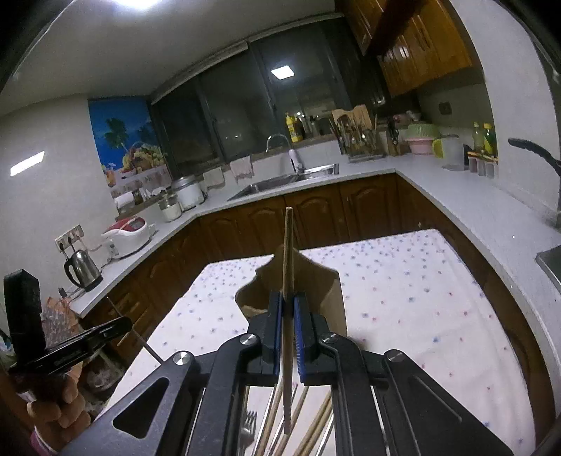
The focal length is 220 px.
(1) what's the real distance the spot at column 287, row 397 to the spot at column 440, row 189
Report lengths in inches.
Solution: 31.8
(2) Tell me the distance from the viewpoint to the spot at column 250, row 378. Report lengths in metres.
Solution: 0.062
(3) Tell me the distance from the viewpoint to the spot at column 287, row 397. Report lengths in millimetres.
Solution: 102
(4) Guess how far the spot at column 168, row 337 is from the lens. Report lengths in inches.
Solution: 17.5
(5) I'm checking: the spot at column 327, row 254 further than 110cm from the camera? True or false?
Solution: False
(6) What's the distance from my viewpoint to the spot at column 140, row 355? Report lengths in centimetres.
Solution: 39.5
